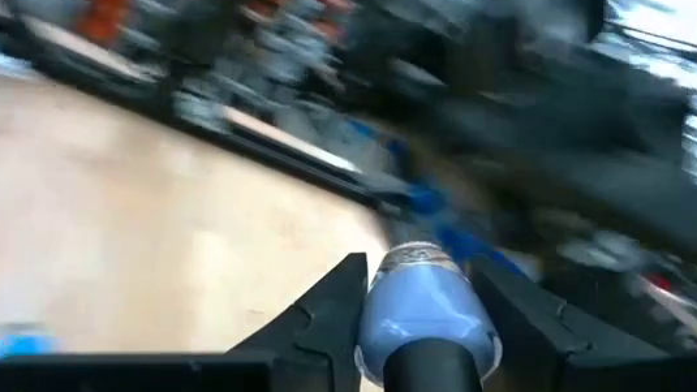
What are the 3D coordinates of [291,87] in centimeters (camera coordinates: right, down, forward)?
(-29.3, -55.8, 218.9)

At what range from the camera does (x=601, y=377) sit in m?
0.049

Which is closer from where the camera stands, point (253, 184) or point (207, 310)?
point (207, 310)

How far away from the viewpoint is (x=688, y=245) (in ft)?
0.313

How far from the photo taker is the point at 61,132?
0.442m

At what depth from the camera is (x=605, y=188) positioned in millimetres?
110

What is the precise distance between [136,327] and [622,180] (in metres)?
0.309

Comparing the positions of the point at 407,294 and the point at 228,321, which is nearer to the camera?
the point at 407,294

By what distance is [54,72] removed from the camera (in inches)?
20.00

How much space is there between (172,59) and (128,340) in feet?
1.257

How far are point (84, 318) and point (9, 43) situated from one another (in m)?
0.379

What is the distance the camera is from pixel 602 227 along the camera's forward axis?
110 millimetres

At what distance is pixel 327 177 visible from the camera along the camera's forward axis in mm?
707

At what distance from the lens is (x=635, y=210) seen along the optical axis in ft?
0.340

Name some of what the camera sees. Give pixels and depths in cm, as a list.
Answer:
- pale blue bottle (420,310): 7.4 cm

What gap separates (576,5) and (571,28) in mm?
11

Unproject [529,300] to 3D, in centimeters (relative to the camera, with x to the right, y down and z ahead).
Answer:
(3.3, 1.9, 7.5)

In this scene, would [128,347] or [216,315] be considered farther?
[216,315]
